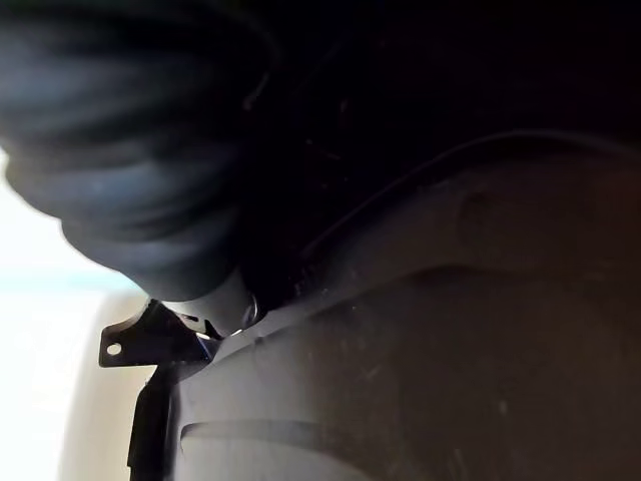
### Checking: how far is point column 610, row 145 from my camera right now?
About 3.2 in.

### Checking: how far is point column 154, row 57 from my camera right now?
About 2.3 in.

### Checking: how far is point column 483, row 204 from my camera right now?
About 3.6 in.

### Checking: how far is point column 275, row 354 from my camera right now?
About 4.9 in.

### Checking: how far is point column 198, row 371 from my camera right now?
About 6.7 in.

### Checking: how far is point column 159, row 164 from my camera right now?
About 2.9 in.

